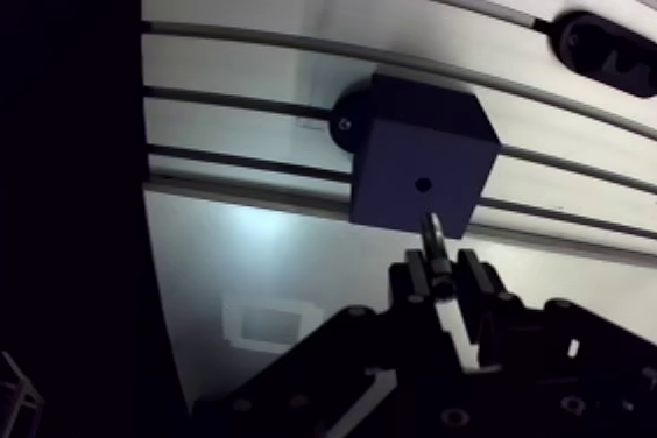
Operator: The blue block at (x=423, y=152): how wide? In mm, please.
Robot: Around 77 mm
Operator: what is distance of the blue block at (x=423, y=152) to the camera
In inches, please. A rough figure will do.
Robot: Around 10 in
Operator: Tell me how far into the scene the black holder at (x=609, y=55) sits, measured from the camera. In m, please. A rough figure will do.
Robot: Around 0.23 m
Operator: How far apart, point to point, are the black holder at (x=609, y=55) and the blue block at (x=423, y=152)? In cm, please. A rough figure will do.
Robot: Around 14 cm
